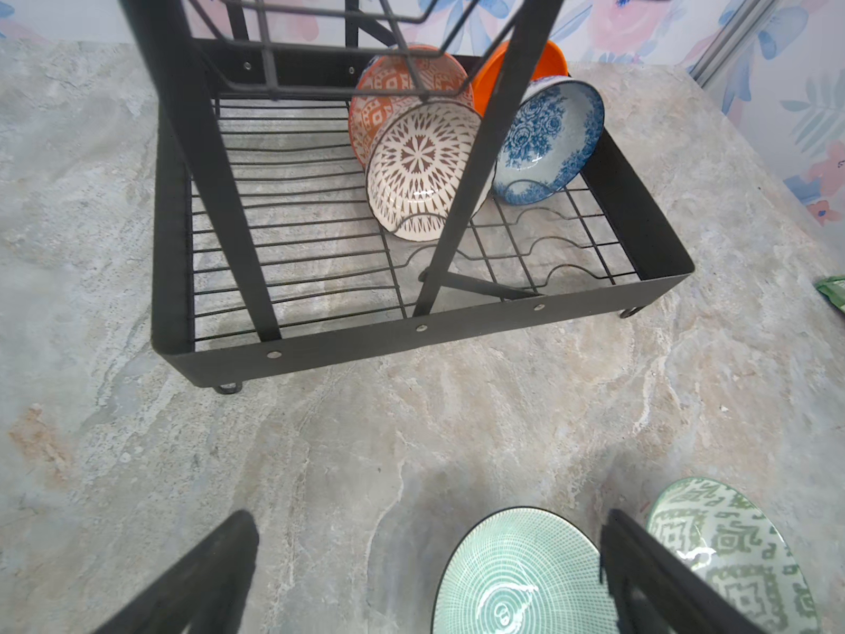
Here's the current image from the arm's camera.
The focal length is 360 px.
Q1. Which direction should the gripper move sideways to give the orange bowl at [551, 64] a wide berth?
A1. left

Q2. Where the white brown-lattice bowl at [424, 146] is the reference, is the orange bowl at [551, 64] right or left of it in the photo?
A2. right

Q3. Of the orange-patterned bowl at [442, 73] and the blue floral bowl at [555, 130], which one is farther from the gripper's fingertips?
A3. the blue floral bowl

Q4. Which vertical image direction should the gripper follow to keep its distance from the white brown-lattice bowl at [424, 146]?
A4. down

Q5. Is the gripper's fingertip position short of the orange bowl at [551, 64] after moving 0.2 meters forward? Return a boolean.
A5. true

